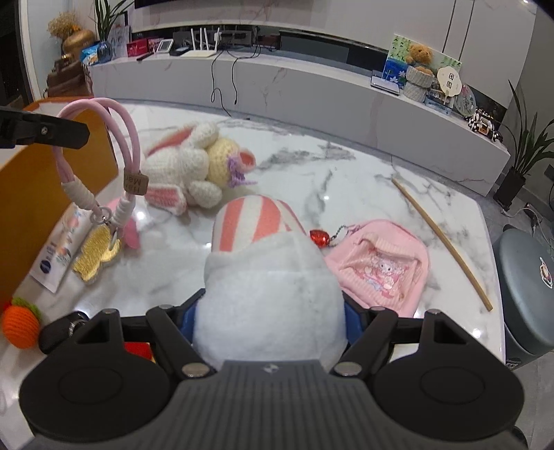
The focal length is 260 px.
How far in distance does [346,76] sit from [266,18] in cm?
58.2

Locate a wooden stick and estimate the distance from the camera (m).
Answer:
(444, 241), 0.271 m

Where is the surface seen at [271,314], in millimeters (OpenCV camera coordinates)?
(-1, 28, 88)

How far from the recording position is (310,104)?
115.4 centimetres

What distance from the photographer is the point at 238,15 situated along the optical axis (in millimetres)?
1087

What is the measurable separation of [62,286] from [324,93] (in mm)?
1233

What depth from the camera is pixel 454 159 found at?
102.9 centimetres

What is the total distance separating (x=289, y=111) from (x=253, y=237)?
1.27 meters

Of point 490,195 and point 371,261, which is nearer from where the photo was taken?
point 371,261

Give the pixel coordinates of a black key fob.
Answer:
[59, 332]

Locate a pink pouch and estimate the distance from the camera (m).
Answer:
[381, 263], 0.205 m

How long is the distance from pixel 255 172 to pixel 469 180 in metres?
1.30

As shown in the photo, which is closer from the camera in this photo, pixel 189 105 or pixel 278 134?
pixel 278 134

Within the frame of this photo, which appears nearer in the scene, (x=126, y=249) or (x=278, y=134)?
(x=126, y=249)

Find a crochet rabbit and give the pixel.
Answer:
(187, 166)

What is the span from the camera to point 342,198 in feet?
1.00

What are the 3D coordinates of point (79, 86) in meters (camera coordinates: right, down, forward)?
(-0.402, -0.306, 0.357)

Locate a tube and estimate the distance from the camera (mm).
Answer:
(55,256), 198 mm

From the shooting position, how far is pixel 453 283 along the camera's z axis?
235 millimetres

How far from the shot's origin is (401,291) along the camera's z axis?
0.605ft

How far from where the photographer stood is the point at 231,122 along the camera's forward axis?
409mm

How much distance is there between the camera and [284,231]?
4.27 inches

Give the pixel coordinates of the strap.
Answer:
(136, 144)
